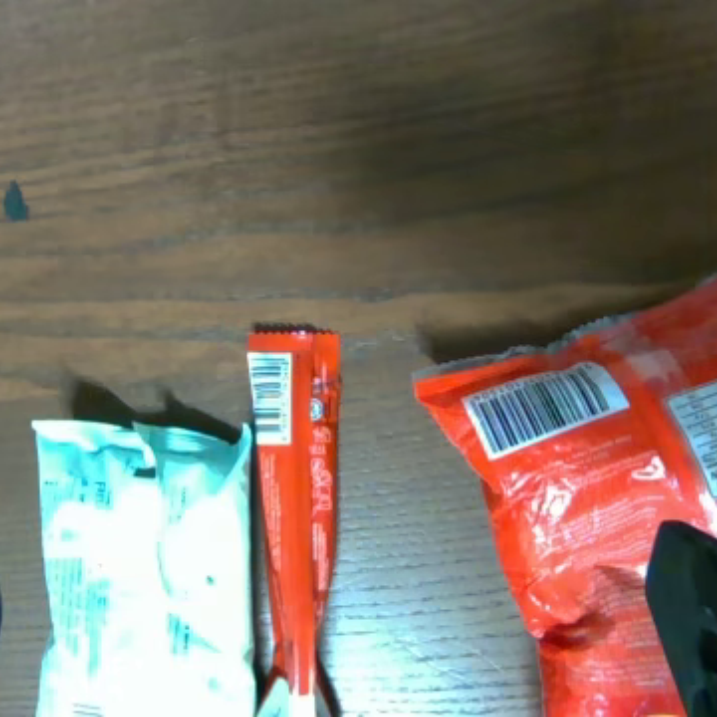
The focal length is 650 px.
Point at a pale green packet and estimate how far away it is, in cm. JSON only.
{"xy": [142, 484], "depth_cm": 21.9}
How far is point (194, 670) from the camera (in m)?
0.216
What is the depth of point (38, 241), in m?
0.254
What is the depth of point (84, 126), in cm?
25.3
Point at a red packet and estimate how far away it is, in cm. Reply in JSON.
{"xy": [293, 355], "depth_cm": 23.0}
